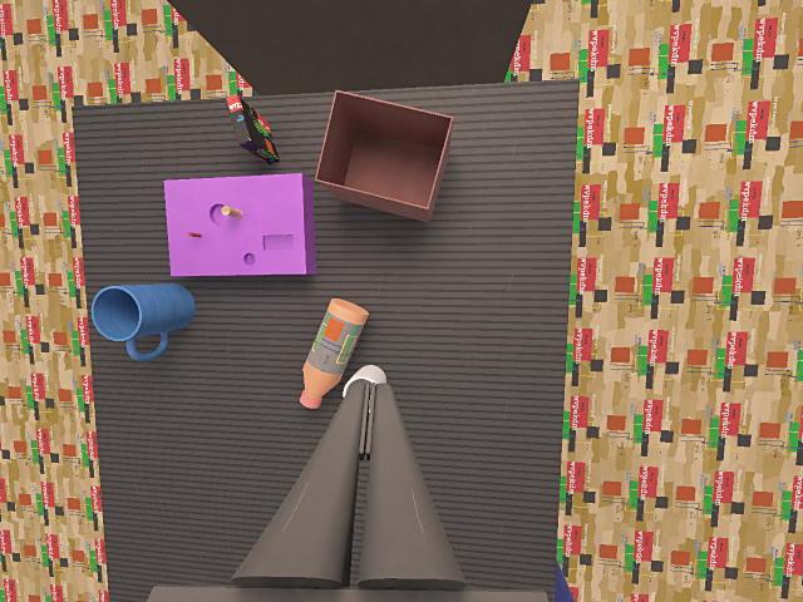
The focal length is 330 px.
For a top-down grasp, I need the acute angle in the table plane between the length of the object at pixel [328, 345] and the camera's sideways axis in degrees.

66

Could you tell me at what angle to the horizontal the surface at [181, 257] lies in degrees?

0

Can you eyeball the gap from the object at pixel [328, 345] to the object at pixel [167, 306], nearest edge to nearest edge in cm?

20.1

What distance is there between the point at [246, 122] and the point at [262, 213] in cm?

11.1

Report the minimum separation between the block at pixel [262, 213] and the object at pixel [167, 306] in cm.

2.1

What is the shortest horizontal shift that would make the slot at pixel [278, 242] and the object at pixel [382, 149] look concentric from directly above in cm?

18.2

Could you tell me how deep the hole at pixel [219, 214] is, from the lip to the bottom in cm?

0.9

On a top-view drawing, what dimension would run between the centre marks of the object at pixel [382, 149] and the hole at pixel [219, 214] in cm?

24.6

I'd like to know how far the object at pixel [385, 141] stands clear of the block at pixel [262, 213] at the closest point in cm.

4.0

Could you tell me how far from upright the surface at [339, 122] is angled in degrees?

0

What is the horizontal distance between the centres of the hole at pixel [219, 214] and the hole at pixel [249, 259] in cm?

7.5

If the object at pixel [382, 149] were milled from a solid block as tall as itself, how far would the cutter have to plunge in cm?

9.7

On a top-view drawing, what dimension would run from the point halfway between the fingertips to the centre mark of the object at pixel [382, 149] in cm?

18.5

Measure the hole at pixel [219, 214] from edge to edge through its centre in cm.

2.9

